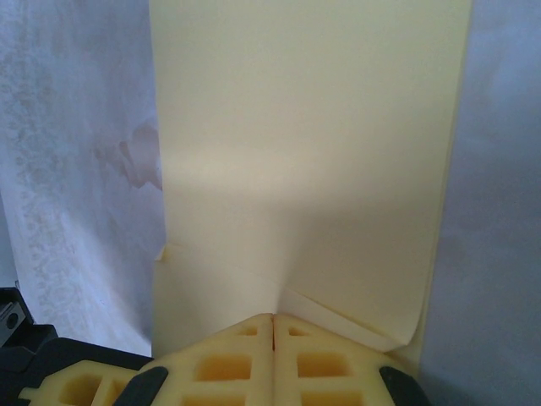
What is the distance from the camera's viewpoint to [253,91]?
0.085 meters

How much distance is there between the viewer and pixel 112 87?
147mm

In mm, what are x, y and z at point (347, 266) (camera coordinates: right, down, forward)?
(17, 13, 74)

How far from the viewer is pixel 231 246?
0.340 ft

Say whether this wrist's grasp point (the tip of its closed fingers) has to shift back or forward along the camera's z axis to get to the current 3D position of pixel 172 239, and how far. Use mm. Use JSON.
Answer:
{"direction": "forward", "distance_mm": 37}

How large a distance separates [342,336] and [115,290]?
0.161 meters

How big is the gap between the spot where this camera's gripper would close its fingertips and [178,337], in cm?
6.4

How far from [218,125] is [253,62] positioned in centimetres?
2.2

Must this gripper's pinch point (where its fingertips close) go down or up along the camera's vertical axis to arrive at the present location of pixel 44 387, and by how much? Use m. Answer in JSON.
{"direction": "down", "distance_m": 0.020}

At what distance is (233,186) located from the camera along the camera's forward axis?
3.82 inches

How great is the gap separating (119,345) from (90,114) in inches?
5.58

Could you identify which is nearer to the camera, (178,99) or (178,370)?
(178,370)

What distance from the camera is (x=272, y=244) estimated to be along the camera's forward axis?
0.090 metres

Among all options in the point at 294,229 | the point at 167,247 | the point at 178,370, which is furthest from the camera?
the point at 167,247

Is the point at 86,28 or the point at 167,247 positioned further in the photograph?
the point at 86,28

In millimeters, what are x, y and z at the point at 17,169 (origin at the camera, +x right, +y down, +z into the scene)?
(-284, -42, 369)

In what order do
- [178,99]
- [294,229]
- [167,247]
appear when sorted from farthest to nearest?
[167,247], [178,99], [294,229]

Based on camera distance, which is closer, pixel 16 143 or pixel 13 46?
pixel 13 46

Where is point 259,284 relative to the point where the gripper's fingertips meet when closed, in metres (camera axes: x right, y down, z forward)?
(-0.004, -0.013, 0.003)

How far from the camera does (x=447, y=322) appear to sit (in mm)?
61

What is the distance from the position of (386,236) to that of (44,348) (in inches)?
4.61

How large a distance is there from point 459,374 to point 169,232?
0.105m

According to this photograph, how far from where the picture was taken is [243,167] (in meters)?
0.093

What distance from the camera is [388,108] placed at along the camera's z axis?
61 millimetres

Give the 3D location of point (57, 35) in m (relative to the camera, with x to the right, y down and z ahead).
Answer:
(-0.122, -0.098, 0.188)

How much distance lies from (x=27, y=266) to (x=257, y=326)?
1.627ft

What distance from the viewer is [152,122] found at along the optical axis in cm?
12.6
